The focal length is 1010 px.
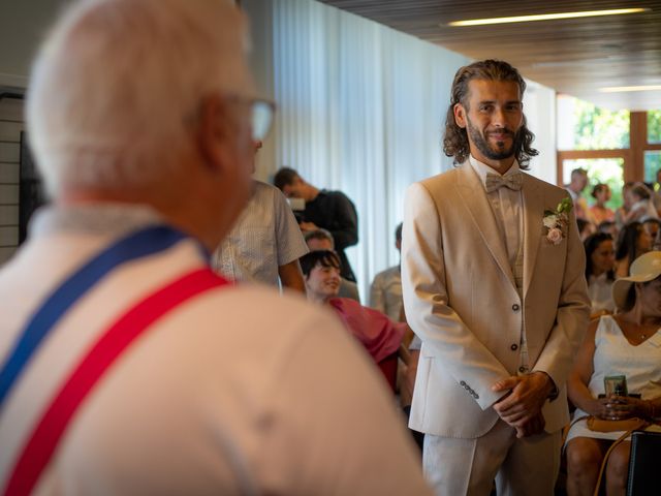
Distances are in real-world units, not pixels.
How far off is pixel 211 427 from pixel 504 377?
2.17 m

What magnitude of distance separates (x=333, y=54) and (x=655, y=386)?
6511 millimetres

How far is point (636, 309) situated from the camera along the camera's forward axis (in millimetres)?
4602

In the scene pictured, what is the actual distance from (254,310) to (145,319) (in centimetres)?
9

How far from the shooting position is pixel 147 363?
2.72 ft

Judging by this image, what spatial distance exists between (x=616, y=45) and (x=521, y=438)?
5846 mm

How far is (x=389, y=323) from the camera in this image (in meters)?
5.66

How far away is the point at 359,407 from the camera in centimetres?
86

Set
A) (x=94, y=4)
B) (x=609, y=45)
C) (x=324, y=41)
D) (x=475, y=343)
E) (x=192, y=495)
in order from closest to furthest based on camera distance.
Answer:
(x=192, y=495)
(x=94, y=4)
(x=475, y=343)
(x=609, y=45)
(x=324, y=41)

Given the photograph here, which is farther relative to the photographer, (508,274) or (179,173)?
(508,274)

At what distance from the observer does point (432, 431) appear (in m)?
3.01

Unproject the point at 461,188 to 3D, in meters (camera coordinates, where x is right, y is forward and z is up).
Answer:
(0.39, 3.03, 0.18)

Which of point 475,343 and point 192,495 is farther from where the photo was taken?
point 475,343

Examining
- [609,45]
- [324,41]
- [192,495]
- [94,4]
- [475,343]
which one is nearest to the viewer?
[192,495]

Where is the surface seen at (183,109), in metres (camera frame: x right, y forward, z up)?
(-0.14, 0.93, 0.13)

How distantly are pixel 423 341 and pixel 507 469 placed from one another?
471mm

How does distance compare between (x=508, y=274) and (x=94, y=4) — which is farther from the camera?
(x=508, y=274)

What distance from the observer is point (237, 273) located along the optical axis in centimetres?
328

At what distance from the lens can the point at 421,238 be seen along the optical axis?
2971mm

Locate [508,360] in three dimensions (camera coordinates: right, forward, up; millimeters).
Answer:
(521, 2955, -327)

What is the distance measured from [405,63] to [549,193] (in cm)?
926

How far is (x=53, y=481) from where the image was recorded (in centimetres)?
84

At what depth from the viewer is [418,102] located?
12578 mm
